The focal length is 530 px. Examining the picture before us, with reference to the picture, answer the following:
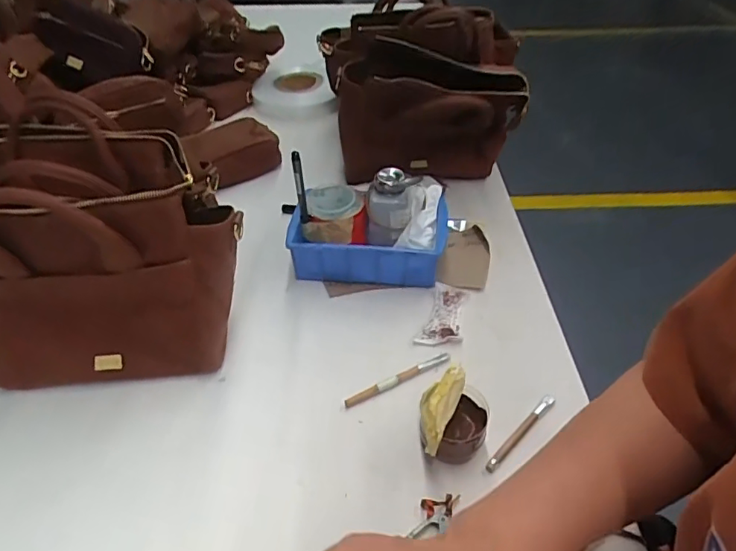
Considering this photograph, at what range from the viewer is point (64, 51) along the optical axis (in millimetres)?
937

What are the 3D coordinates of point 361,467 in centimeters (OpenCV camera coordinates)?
(-0.6, 18.2, 50.3)

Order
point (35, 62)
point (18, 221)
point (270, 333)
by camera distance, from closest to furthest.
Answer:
point (18, 221), point (270, 333), point (35, 62)

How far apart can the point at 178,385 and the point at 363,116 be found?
45.2cm

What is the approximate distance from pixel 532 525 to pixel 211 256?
373mm

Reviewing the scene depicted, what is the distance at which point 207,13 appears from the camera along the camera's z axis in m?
1.18

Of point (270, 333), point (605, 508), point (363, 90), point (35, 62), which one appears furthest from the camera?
point (35, 62)

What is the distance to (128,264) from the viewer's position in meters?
0.50

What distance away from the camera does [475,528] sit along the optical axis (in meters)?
0.29

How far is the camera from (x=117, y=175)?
1.963 feet

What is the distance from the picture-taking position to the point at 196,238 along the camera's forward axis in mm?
513

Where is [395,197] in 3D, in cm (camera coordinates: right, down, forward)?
(3.5, -10.0, 68.5)

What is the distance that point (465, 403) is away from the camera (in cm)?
52.3

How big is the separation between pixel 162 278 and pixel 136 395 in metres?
0.15

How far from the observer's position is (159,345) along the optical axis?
1.812 feet

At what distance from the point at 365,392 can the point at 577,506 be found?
0.926 feet

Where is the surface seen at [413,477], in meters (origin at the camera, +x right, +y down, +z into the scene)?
(0.042, 0.186, 0.490)

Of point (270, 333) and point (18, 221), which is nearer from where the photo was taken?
point (18, 221)

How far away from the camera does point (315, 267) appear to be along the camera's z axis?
2.251 ft

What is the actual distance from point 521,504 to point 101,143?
1.808 feet

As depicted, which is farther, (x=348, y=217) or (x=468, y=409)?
(x=348, y=217)

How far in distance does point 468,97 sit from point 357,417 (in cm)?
46.7

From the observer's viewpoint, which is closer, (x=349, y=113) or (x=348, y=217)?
(x=348, y=217)
